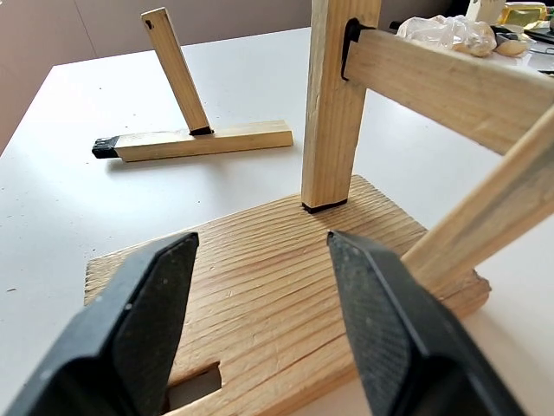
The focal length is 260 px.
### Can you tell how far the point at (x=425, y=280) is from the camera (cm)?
Depth: 12.0cm.

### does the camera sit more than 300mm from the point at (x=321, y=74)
No.

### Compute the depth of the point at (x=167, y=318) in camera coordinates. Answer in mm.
76mm, roughly.

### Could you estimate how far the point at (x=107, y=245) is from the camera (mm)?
Roughly 222mm.

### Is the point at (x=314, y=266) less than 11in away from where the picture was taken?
Yes.

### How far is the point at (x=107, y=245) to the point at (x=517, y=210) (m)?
My estimate is 0.257m.

